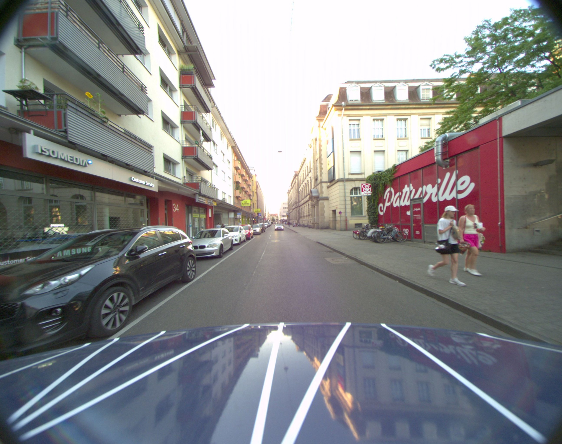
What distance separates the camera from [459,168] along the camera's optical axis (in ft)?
28.8

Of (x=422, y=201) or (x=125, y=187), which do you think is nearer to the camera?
(x=125, y=187)

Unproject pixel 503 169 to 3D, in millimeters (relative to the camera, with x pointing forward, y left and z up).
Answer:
(7053, -7919, 1947)

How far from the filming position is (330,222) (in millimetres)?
32309

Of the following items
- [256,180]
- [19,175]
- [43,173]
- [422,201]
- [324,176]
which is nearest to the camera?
[19,175]

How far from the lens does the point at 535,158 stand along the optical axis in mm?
7022

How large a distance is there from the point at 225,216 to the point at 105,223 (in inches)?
632

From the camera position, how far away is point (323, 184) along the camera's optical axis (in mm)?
33147

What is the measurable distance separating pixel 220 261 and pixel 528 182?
12310mm

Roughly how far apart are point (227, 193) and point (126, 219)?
1694 cm

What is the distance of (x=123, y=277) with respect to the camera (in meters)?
3.31

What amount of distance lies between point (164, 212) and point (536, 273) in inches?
648

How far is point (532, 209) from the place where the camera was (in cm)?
707

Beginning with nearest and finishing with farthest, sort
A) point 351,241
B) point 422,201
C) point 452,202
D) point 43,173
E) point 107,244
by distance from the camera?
point 107,244
point 43,173
point 452,202
point 422,201
point 351,241

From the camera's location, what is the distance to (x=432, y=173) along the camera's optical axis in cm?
1034

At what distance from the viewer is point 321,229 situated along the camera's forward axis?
33083 mm

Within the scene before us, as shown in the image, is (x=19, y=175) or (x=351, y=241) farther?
(x=351, y=241)

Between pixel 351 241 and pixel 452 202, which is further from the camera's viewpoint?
pixel 351 241

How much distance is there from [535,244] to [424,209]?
168 inches

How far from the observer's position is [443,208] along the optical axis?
9.71 meters

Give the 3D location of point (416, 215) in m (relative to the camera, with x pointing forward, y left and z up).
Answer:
(11.65, -7.93, 0.51)

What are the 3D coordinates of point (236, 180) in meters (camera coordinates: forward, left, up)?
(37.20, 8.56, 8.30)

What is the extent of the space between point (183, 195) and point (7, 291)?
1351cm
